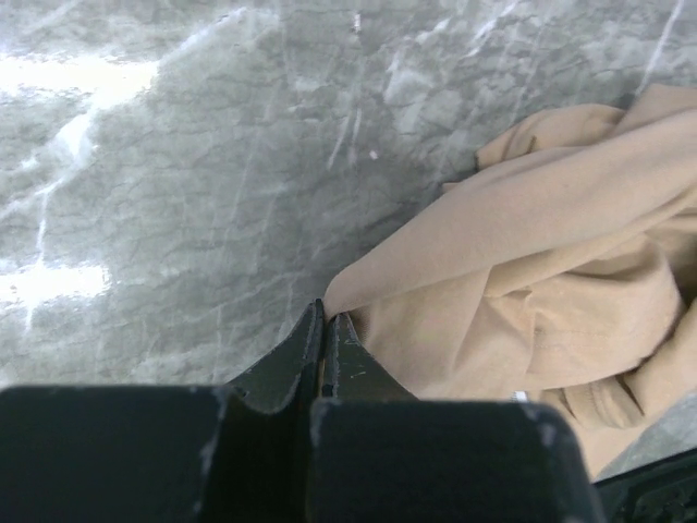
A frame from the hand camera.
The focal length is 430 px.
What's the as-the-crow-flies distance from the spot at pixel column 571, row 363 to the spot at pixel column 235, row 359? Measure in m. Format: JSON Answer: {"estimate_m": 0.164}
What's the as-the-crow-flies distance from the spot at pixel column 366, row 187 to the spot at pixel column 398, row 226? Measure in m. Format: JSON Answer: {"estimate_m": 0.026}
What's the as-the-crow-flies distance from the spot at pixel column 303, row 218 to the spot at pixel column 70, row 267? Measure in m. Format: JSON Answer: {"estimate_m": 0.097}
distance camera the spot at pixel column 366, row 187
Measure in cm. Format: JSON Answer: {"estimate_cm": 20.2}
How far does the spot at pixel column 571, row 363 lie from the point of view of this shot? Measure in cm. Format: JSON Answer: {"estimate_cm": 20.8}
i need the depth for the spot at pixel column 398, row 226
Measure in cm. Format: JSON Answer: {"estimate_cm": 21.3}
